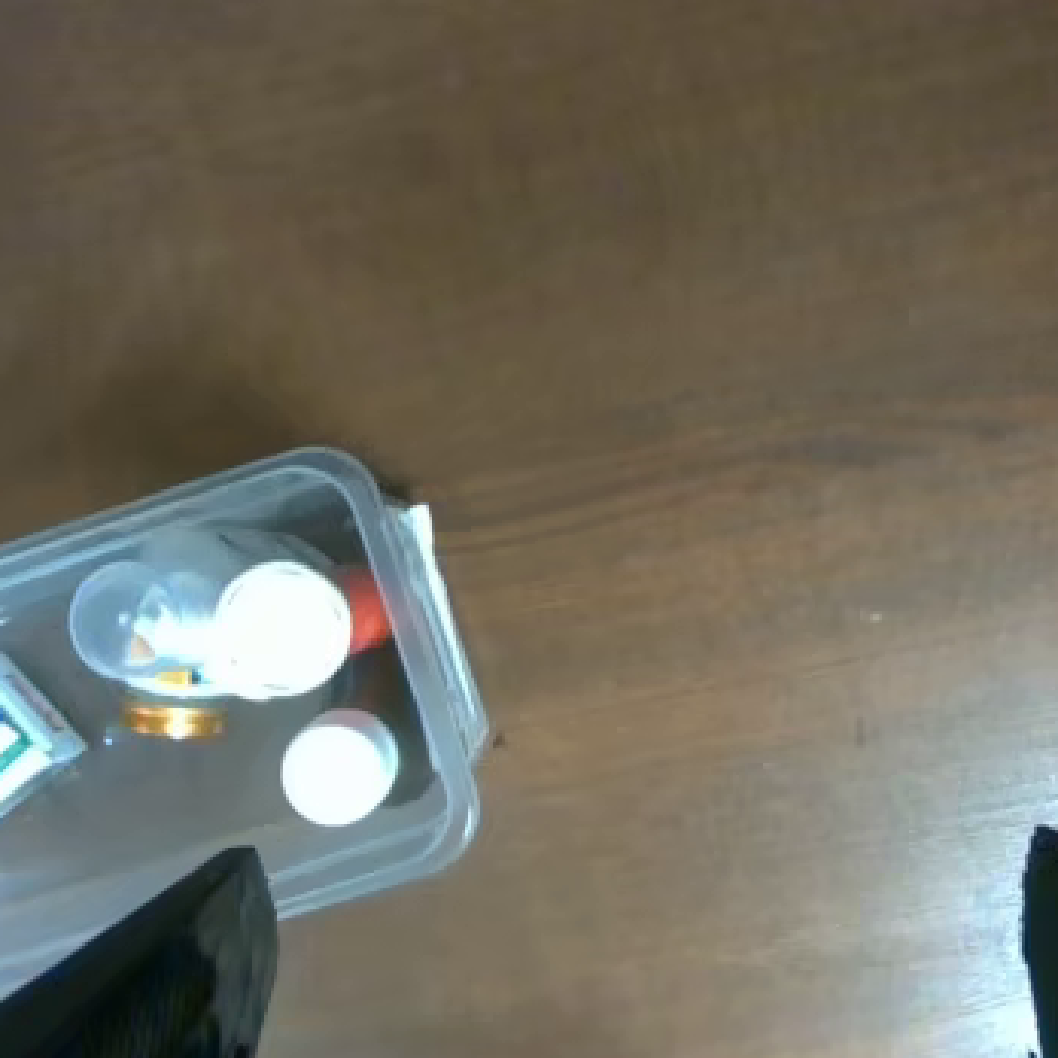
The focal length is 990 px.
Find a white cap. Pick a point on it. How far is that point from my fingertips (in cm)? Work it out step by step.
Where the fingertips would meet: pixel (606, 902), depth ≈ 9.5 cm
White cap: pixel (345, 755), depth ≈ 27.8 cm
Ahead = object depth − fingertip depth = 27.8 − 9.5 = 18.3 cm
Right of the fingertips ≈ -7.4 cm
Down from the fingertips ≈ 2.6 cm
Total distance = √(ahead² + right² + down²) = √(18.3² + (-7.4)² + 2.6²) = 19.9 cm
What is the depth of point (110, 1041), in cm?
6.7
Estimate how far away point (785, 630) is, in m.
0.386
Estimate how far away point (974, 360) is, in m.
0.380
